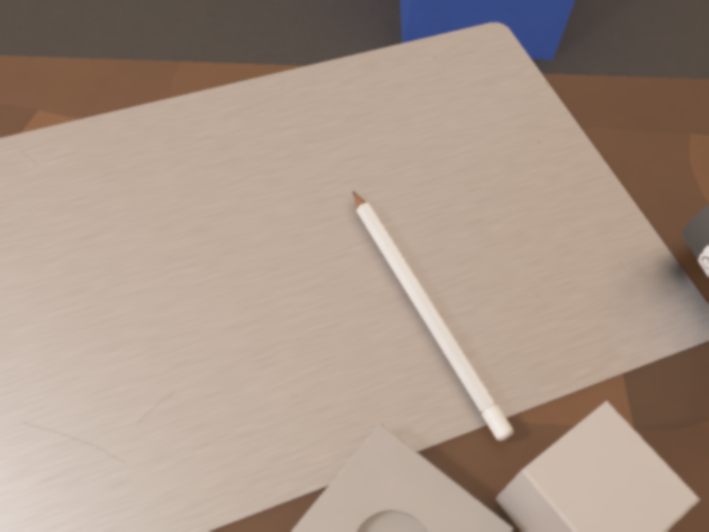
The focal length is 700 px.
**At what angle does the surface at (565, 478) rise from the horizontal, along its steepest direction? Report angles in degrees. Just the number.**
0

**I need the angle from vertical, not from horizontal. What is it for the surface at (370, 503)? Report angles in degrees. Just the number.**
90

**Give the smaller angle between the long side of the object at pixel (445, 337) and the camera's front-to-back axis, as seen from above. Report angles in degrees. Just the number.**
31

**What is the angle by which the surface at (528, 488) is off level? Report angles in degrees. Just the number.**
89

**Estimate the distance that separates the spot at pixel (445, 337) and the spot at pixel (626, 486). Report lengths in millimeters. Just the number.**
97

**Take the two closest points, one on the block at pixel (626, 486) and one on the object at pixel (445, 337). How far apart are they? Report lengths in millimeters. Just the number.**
15

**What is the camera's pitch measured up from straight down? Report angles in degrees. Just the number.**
31

